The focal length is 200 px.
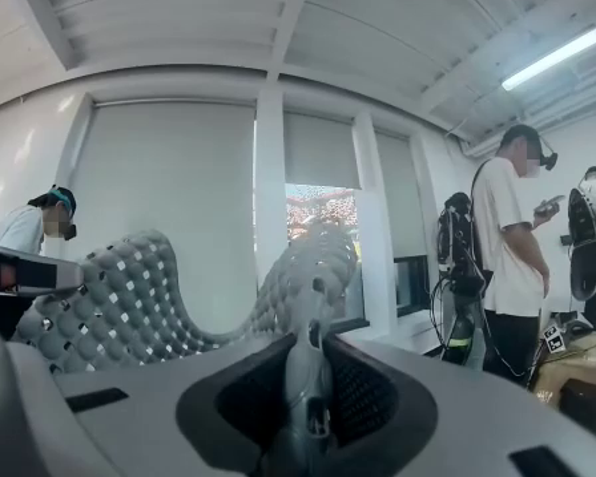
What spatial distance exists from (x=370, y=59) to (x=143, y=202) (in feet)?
7.154

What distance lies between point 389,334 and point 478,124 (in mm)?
3000

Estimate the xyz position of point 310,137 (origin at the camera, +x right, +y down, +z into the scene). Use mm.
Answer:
(104, -911, 1677)

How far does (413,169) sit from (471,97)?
3.855ft

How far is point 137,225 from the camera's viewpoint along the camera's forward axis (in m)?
1.209

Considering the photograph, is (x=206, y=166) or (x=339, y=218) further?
(x=339, y=218)

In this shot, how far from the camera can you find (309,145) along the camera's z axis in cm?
166.5

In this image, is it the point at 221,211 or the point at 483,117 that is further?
the point at 483,117

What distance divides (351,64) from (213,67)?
3.924 ft

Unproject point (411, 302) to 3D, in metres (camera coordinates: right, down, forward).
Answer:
(1.216, 0.703, 1.915)

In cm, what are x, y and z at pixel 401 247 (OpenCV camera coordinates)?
(100.9, 9.7, 181.3)

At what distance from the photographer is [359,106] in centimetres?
166.9

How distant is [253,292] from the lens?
1409 millimetres

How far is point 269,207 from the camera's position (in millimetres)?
1367

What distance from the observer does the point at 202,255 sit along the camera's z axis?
133.2cm

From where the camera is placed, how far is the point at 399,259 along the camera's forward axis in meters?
1.815

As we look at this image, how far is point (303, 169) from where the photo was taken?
1.624 metres

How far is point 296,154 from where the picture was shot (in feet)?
5.308

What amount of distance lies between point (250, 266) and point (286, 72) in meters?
1.584

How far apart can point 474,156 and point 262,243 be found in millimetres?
3124

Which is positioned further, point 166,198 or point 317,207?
point 317,207
